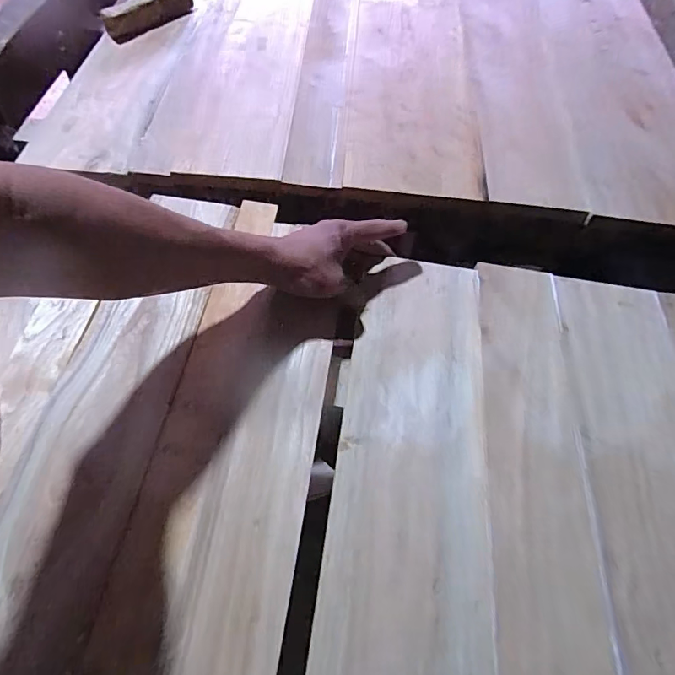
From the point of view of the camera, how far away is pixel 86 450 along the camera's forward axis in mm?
412

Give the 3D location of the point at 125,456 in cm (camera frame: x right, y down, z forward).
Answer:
(-18.9, 10.2, 41.4)

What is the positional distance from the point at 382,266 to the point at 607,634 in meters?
0.35

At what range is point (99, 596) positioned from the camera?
0.36m

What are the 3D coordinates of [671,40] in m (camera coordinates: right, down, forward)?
(0.535, -0.485, 0.779)

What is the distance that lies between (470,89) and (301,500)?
62.5 cm

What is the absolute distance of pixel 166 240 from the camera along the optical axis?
346 millimetres

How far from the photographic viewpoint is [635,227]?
598mm

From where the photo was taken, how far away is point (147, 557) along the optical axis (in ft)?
1.24

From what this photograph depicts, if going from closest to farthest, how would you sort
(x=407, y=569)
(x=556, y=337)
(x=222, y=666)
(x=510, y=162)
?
1. (x=222, y=666)
2. (x=407, y=569)
3. (x=556, y=337)
4. (x=510, y=162)

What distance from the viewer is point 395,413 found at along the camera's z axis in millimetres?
456

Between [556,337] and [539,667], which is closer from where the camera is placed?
[539,667]

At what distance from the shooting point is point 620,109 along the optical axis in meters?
0.70

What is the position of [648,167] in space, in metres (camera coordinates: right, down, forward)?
(0.393, -0.223, 0.635)

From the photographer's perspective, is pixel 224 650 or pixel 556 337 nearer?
pixel 224 650

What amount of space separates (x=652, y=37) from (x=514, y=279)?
603 millimetres

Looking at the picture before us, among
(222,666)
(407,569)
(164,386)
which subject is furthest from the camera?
(164,386)

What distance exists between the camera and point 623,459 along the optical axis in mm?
456

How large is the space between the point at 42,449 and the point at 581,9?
107.7 cm

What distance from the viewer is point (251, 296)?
19.41 inches

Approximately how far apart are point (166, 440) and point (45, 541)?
116 mm

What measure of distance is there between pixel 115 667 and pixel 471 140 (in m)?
0.67

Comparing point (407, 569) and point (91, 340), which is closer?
point (407, 569)
